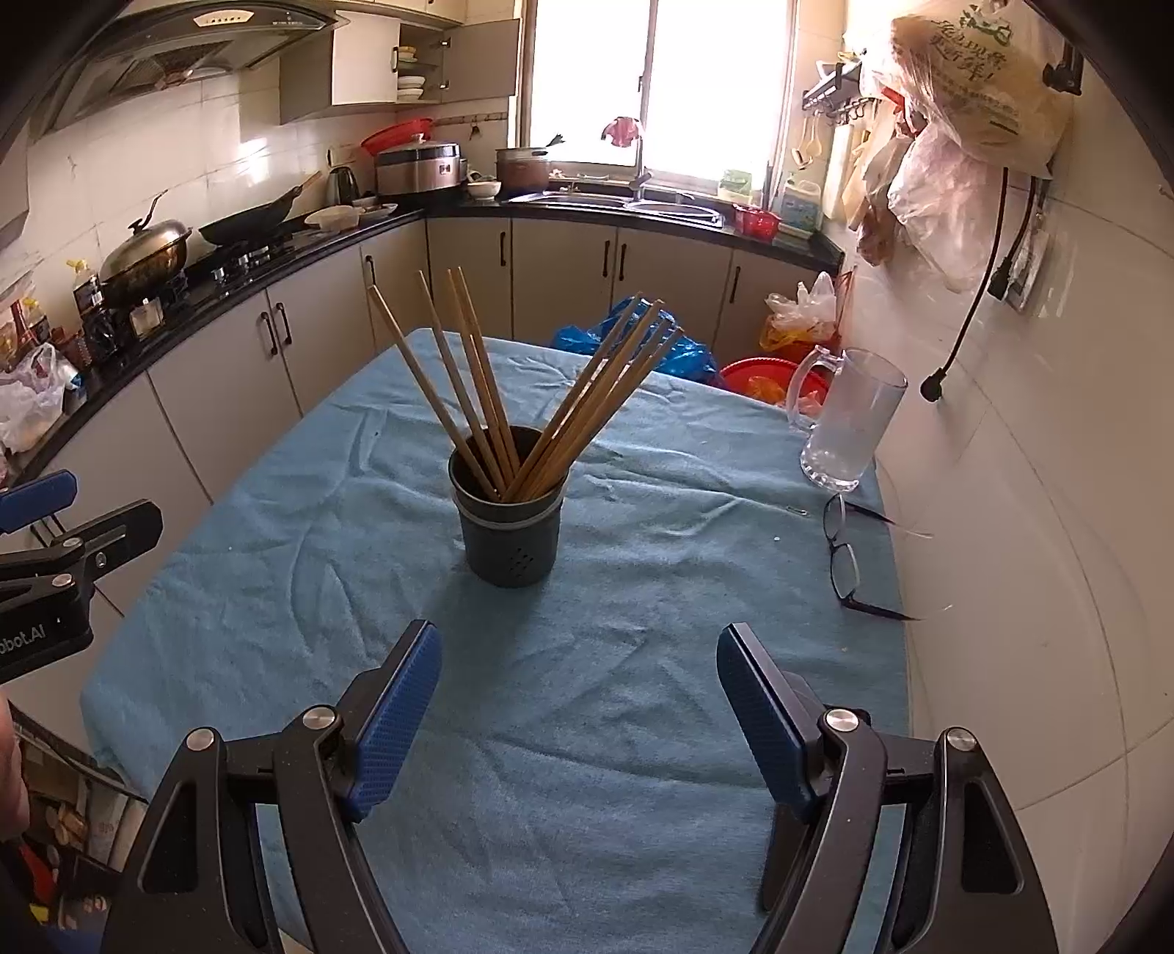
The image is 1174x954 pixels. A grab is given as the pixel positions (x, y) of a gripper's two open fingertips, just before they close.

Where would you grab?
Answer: [[398, 387], [501, 366]]

